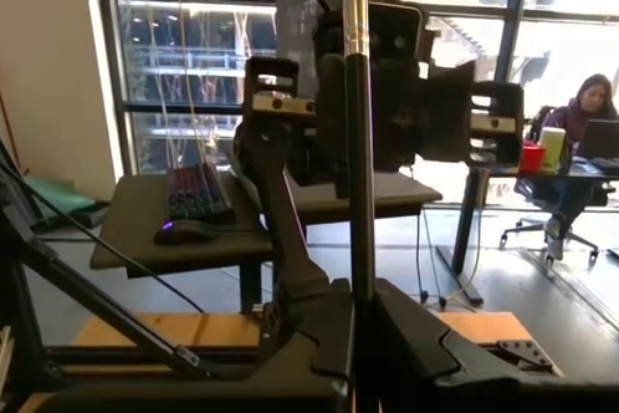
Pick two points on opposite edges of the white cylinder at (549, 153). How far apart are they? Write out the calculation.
Physical span ≈ 22.3 cm
Edges: (547, 171), (553, 128)
Span in pixels = √((553 − 547)² + (171 − 128)²) = 43 px
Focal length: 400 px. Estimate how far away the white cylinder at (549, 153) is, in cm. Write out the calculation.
Depth = focal length × physical span ÷ span in pixels = 400 × 22.3 ÷ 43 = 207.4 cm
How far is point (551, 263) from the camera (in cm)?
288.9
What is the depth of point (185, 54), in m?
3.252
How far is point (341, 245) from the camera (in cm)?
296.4
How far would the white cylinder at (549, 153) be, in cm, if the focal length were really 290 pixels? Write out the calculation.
Depth = focal length × physical span ÷ span in pixels = 290 × 22.3 ÷ 43 = 150.4 cm
